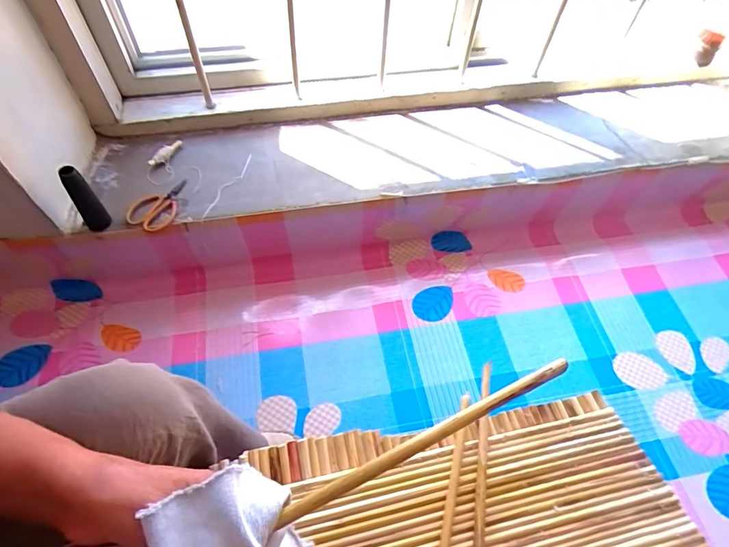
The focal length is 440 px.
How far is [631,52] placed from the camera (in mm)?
913

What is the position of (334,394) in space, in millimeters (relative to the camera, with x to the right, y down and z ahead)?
(-50, 204, 752)

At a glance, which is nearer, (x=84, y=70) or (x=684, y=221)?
(x=84, y=70)

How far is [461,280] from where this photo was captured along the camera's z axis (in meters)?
0.898

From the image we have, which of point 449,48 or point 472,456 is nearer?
point 472,456

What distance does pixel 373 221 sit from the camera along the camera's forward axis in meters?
0.842

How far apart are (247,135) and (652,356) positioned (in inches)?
34.19

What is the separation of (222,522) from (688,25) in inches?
45.72

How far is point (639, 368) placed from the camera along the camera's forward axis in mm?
777

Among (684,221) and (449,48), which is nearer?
(449,48)

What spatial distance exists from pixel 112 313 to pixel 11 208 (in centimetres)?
24.6

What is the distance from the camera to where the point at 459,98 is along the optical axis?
0.910 meters

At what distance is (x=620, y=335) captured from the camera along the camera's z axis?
0.810 meters

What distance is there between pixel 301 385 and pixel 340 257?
273mm

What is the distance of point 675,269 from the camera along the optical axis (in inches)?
34.32

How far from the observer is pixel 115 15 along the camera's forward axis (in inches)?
35.19

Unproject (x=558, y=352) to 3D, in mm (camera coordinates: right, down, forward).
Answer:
(346, 141, 792)

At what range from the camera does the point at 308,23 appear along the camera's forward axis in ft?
2.288

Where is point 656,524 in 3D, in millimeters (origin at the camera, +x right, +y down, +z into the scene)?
(278, 238, 422)

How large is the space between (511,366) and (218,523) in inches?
24.36

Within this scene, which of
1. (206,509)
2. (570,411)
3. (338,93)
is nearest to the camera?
(206,509)

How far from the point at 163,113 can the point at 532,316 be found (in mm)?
803

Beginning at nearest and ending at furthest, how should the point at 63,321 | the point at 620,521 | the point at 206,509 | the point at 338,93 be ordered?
1. the point at 206,509
2. the point at 620,521
3. the point at 63,321
4. the point at 338,93
